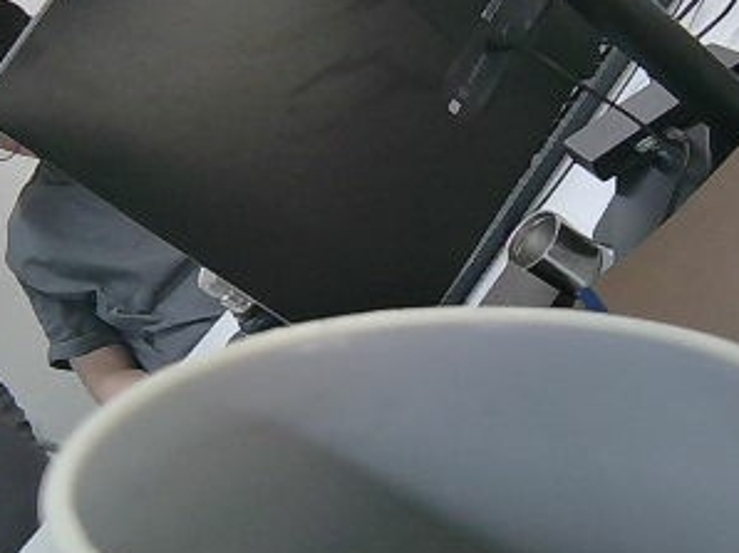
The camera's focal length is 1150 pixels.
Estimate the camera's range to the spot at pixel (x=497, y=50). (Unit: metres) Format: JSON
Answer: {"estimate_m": 0.75}
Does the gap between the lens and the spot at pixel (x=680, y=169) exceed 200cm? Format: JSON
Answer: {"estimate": false}
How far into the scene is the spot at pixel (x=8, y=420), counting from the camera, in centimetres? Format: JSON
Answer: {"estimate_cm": 189}
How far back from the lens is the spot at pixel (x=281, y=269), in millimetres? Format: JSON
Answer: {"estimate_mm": 714}
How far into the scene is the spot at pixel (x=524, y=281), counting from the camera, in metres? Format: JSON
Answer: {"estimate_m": 0.83}
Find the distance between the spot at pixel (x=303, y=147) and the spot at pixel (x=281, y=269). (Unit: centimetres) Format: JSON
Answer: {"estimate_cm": 8}
